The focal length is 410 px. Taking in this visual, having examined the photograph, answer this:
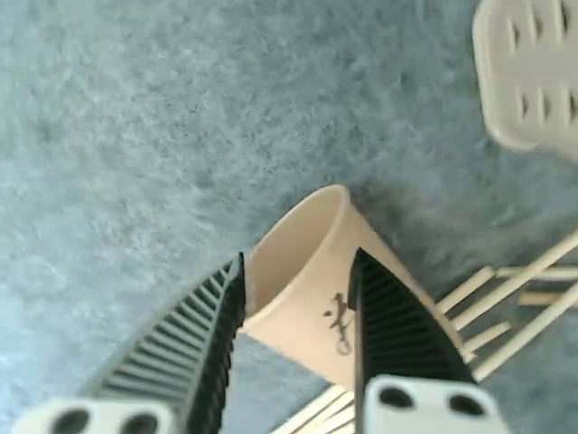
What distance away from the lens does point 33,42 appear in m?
0.198

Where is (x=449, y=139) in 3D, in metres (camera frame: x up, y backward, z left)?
(0.035, -0.189, -0.074)

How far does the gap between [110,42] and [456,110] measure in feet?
0.532

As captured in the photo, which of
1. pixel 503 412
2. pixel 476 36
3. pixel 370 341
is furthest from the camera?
pixel 503 412

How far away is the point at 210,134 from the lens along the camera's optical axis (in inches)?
7.80

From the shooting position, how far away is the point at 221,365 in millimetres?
98

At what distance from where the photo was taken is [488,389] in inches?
8.63

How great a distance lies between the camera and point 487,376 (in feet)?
0.715

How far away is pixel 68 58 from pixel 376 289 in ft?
0.596

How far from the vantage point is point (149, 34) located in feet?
0.622

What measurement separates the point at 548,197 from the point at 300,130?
0.120 meters

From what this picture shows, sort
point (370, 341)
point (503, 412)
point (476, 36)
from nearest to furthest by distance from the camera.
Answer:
point (370, 341)
point (476, 36)
point (503, 412)

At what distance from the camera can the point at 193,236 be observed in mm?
212

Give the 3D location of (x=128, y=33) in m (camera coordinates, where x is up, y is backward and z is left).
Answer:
(0.085, -0.190, 0.074)

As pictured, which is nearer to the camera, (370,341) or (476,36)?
(370,341)

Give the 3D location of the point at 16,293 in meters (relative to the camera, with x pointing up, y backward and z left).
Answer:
(-0.044, -0.234, 0.156)

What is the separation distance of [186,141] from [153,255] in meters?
0.063

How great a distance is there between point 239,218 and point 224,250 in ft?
0.064

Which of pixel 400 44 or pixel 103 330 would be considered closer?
pixel 400 44

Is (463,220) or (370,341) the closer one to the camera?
(370,341)

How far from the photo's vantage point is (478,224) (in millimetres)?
197

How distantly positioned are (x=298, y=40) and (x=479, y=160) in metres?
0.099

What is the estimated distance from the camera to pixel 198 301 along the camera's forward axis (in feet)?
0.354
